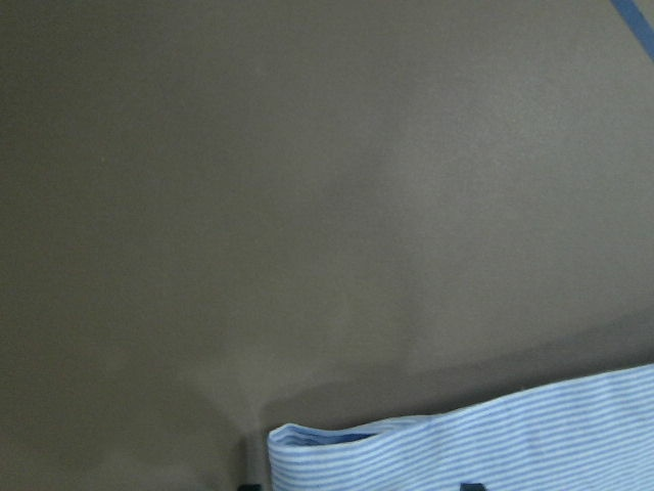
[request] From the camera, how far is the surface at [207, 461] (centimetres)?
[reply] The surface at [207, 461] sits about 15.0 centimetres away.
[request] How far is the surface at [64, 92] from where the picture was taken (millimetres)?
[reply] It's roughly 133 millimetres from the lens.
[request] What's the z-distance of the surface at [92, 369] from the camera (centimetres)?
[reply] Somewhere near 13.9 centimetres.
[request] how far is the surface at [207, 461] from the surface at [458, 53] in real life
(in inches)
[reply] About 6.5 inches.
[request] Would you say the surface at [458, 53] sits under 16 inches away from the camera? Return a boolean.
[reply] true
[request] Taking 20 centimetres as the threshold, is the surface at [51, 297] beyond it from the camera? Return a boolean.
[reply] false
